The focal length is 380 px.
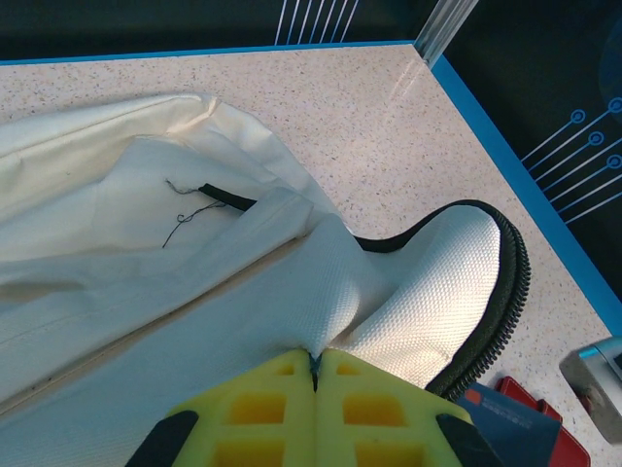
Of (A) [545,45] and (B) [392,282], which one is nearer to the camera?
(B) [392,282]

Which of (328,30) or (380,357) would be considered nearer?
(380,357)

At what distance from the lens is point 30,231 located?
285 millimetres

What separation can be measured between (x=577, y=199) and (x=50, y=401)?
0.611m

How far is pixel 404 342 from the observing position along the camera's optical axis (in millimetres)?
98

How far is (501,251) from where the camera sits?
4.34 inches

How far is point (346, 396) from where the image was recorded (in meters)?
0.069

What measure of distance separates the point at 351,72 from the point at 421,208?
226 millimetres

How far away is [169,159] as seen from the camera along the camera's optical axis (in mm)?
343

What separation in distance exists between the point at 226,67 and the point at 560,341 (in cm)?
50.9

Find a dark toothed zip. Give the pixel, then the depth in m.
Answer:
(505, 293), 0.107 m

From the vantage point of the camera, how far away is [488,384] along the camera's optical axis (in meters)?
0.375

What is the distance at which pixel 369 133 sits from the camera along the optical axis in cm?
48.8

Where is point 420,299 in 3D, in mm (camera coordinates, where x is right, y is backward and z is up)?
(29, -102, -18)

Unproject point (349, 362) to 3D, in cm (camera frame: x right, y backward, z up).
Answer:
(0.8, -8.2, -2.8)

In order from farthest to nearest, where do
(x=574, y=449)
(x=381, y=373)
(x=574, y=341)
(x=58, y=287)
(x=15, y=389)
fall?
1. (x=574, y=341)
2. (x=574, y=449)
3. (x=58, y=287)
4. (x=15, y=389)
5. (x=381, y=373)

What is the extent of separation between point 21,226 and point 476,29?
0.637m

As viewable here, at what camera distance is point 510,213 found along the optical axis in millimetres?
498
